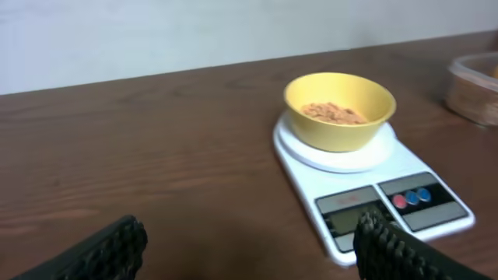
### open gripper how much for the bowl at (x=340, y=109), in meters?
0.104 meters or so.

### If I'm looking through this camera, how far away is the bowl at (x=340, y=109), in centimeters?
32.5 centimeters or so.

